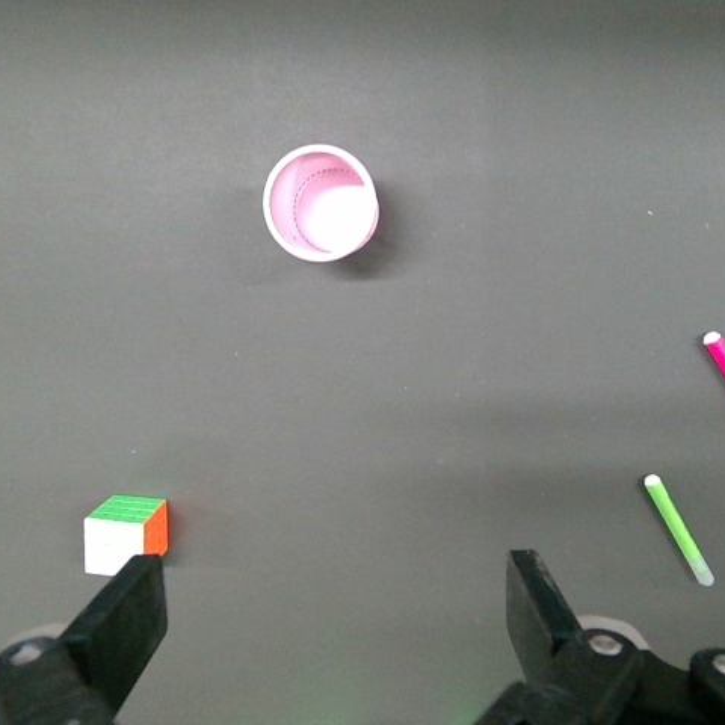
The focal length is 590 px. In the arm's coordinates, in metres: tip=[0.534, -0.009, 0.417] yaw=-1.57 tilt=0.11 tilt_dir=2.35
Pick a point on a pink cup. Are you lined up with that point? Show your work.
Pink cup: at (320, 210)
Spot straight below the gripper: (397, 362)
Error right in the picture ≈ -0.070 m
Error up in the picture ≈ 0.146 m
Picture right, in the arm's axes = (cos(yaw), sin(yaw)) = (cos(-1.57), sin(-1.57)) = (0.001, -1.000)
Picture up, in the arm's axes = (-sin(yaw), cos(yaw)) = (1.000, 0.001)
Move = error right × picture right + error up × picture up = -0.070 × (0.001, -1.000) + 0.146 × (1.000, 0.001) = (0.146, 0.070) m
New position = tip + move = (0.534, -0.009) + (0.146, 0.070) = (0.680, 0.061) m
Length of the move = √(0.146² + 0.070²) = 0.162 m
Lined up (within 0.02 m)? 0.162 ≥ 0.02, so no
